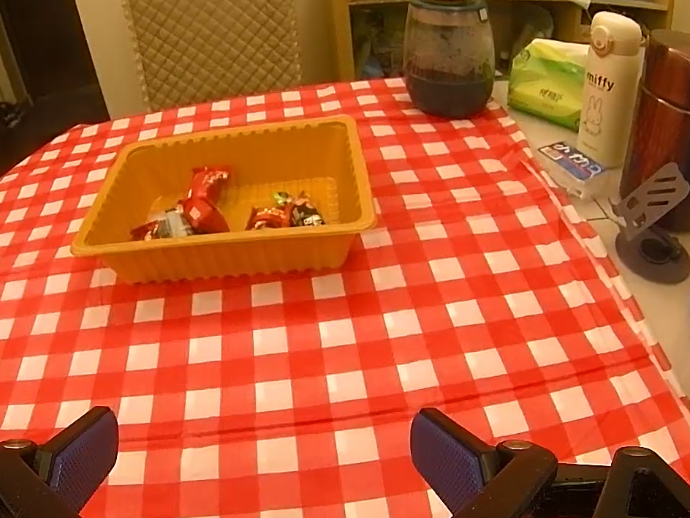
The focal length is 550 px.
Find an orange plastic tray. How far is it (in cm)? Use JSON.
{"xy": [316, 156], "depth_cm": 60.4}
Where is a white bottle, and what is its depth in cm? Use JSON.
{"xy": [613, 57], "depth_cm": 47.7}
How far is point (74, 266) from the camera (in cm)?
56.3
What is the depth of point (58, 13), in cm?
284.6
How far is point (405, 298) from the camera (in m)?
0.46
